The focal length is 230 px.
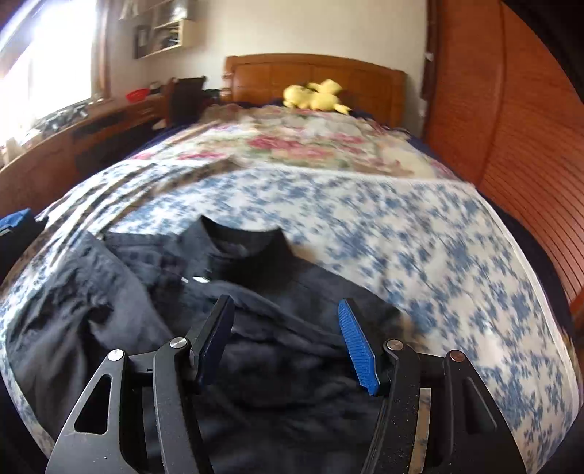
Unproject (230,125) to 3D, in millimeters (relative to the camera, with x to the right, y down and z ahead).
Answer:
(-303, -634, 1087)

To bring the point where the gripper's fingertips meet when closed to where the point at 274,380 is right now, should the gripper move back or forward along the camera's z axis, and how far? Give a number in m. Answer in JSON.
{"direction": "forward", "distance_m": 0.047}

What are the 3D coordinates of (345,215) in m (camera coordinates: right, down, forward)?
(0.117, -0.052, 0.436)

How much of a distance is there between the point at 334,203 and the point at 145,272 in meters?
0.387

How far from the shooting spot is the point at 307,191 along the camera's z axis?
51.1 centimetres

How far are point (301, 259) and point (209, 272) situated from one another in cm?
12.8

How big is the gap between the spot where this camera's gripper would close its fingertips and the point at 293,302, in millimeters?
127

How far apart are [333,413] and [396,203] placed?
454mm

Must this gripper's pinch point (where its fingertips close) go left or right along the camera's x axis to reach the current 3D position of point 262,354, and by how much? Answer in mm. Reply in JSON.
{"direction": "left", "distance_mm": 23}

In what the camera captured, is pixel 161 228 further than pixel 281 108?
No

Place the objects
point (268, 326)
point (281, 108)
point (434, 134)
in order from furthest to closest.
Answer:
1. point (281, 108)
2. point (434, 134)
3. point (268, 326)

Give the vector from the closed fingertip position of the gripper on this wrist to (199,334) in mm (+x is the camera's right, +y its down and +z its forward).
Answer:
(-35, 0, -52)

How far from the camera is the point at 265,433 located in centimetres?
13.8

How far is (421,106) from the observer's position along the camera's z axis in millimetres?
1341

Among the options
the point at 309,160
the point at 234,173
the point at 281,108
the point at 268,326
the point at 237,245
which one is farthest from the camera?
the point at 281,108

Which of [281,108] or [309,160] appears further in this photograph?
[281,108]

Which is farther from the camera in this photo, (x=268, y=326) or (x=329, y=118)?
(x=329, y=118)

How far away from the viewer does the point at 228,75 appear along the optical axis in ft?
4.610

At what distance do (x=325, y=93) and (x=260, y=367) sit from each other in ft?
5.252

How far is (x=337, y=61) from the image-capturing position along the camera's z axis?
49.05 inches

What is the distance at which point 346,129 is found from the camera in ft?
3.740

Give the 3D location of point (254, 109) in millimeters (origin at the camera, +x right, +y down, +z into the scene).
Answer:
(-210, -866, 1283)

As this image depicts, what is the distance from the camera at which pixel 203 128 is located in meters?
1.037

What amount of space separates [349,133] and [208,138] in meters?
0.736

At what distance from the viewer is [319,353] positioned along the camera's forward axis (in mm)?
189

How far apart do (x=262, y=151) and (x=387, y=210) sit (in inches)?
19.79

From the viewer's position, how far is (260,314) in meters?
0.207
